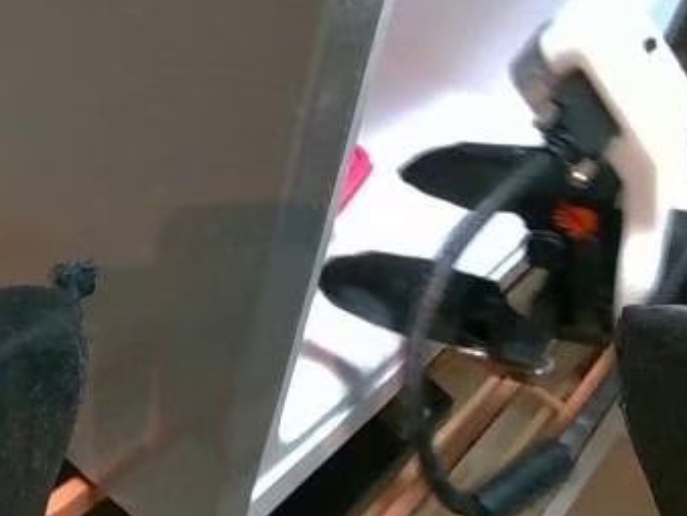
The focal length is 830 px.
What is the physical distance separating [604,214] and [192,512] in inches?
6.53

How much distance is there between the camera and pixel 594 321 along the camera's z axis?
0.932 feet

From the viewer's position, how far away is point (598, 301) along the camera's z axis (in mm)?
278

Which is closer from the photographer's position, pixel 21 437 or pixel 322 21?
pixel 21 437

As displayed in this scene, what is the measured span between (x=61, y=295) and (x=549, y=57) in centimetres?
17.8

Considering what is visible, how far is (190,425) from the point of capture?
255 mm

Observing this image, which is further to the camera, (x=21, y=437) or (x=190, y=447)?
(x=190, y=447)

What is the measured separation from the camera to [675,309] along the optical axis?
0.324 feet

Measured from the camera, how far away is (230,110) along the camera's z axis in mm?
190

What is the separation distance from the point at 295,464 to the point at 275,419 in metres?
0.046

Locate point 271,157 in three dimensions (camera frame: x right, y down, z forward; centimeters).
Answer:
(-1.7, -2.3, 19.0)

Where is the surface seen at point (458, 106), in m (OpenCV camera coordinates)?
(0.072, -0.097, 0.537)

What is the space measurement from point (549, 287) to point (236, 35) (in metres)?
0.152

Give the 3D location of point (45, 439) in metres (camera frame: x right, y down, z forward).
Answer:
(-0.030, 0.019, 0.082)

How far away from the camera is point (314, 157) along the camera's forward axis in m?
0.190

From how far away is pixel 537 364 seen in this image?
0.961 ft

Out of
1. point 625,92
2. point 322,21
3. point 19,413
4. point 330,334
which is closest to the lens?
point 19,413

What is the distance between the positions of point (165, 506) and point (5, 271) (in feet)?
0.324

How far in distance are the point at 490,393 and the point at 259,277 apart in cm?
22.9

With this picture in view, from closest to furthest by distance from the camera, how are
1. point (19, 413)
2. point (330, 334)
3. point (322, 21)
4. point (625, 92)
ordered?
point (19, 413) → point (322, 21) → point (625, 92) → point (330, 334)

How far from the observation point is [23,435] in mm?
76

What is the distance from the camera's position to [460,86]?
53.4 centimetres

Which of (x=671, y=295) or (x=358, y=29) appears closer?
(x=358, y=29)
